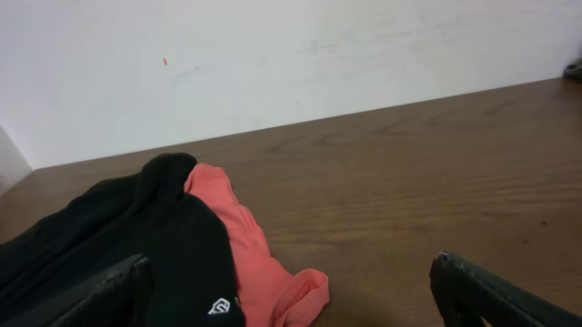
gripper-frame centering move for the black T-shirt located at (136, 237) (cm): 19.4 left and 17.1 down
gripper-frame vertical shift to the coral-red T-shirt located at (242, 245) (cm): 15.3 down
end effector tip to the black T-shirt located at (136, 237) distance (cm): 33.7
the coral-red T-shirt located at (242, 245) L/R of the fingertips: left
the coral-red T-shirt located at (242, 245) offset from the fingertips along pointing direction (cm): 18.2
